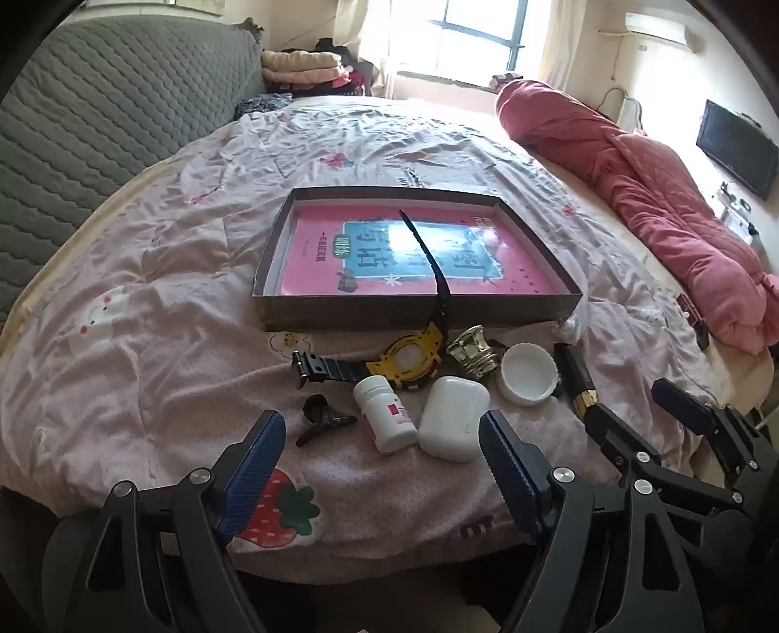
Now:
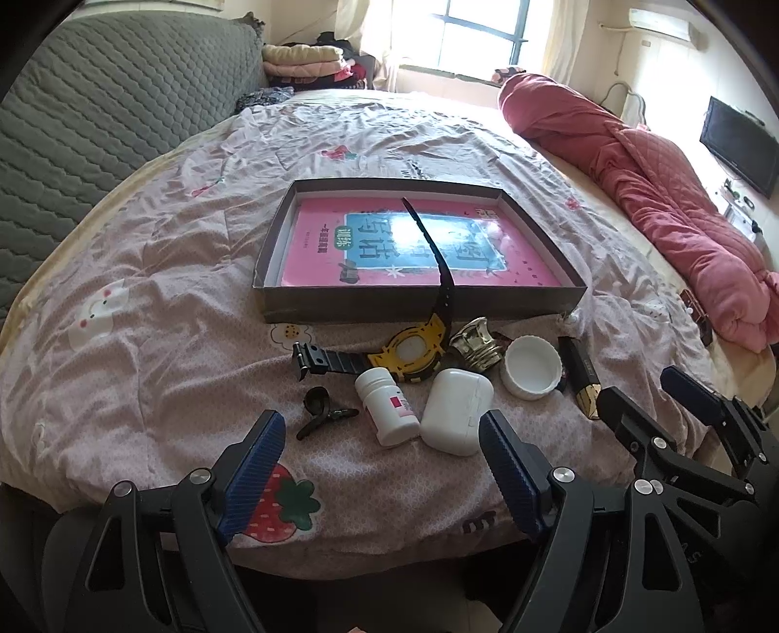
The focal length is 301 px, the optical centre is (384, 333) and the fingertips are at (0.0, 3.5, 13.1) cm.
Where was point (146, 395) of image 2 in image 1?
[147, 401]
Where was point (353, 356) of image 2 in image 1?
[352, 364]
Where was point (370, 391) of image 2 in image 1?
[368, 399]
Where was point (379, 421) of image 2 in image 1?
[377, 429]
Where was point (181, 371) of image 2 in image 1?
[182, 378]
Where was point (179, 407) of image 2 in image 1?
[180, 413]
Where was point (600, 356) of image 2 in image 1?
[595, 362]
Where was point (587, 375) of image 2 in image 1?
[583, 381]
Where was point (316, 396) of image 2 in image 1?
[315, 404]
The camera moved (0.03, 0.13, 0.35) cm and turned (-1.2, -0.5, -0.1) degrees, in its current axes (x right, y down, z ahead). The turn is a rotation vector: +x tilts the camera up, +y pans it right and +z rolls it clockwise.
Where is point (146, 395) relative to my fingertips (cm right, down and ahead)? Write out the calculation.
In image 1: (147, 401)
Lens distortion: too large to triangulate
Depth by eye ~ 17.8 cm
Right of the camera ~ -18.7 cm
Down from the camera ~ 4.8 cm
From the fingertips = (right, down, depth) - fingertips = (-18.7, 4.8, 17.8) - (0.0, 3.5, 13.1) = (-18.7, 1.3, 4.7) cm
If I closed now, would that point be between the fingertips? no
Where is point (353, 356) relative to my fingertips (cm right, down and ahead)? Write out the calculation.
In image 1: (352, 364)
Lens distortion: small
Without the rotation = (352, 364) rotated by (1.2, 0.5, 0.1) degrees = (355, 358)
Disparity in x = 355 - 353 = 2 px, too small to triangulate
Depth by eye ~ 21.0 cm
Right of the camera = (x - centre x) * depth / focal length = (353 - 384) * 21.0 / 301 = -2.2 cm
Down from the camera = (y - centre y) * depth / focal length = (356 - 333) * 21.0 / 301 = 1.6 cm
From the fingertips = (right, down, depth) - fingertips = (-2.2, 1.6, 21.0) - (0.0, 3.5, 13.1) = (-2.2, -1.9, 7.9) cm
If I closed now, would that point be between the fingertips? no
